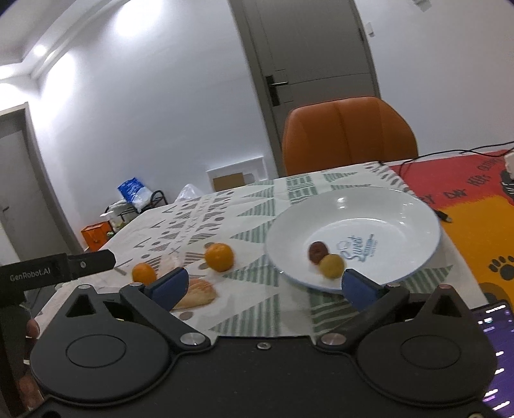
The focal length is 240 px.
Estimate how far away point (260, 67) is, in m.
1.490
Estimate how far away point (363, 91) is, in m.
1.475
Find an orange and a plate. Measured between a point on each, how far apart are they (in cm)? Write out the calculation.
Orange: at (218, 256), depth ≈ 30.4 cm
Plate: at (384, 232), depth ≈ 28.0 cm
Difference across the image ≈ 21.6 cm
Depth difference = 30.4 - 28.0 = 2.4 cm
Distance = sqrt(difference across the image^2 + depth difference^2) = sqrt(21.6^2 + 2.4^2) = 21.7 cm
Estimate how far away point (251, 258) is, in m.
0.320
